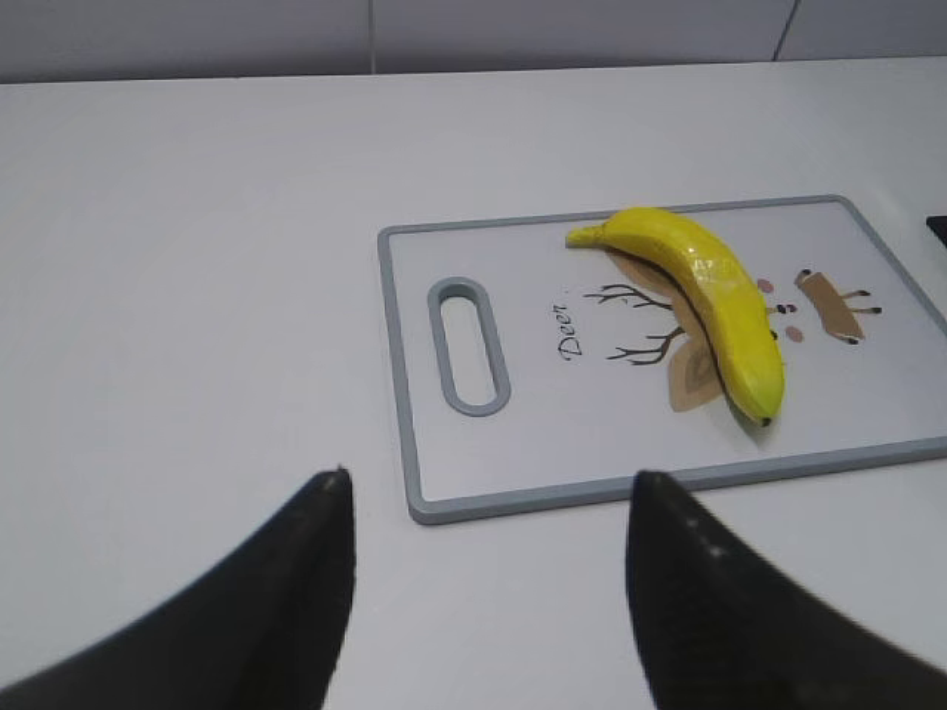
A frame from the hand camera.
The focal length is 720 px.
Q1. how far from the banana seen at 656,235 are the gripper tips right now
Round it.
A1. 39 centimeters.

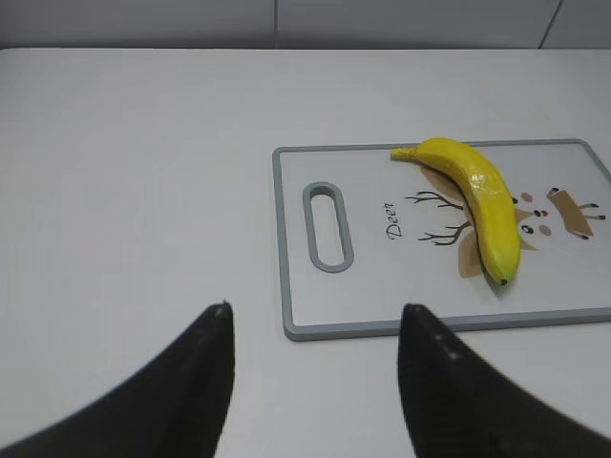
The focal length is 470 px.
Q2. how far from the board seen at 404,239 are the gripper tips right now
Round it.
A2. 33 centimeters.

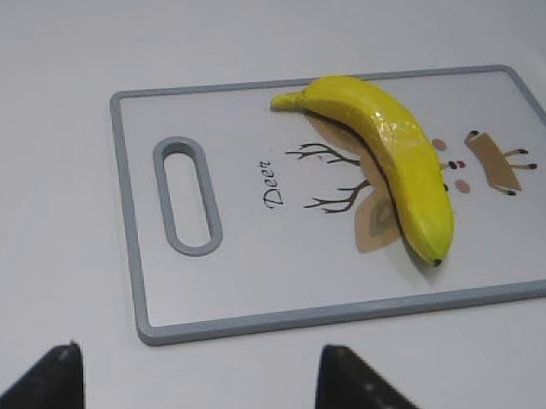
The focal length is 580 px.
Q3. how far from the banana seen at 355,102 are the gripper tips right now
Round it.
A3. 38 centimeters.

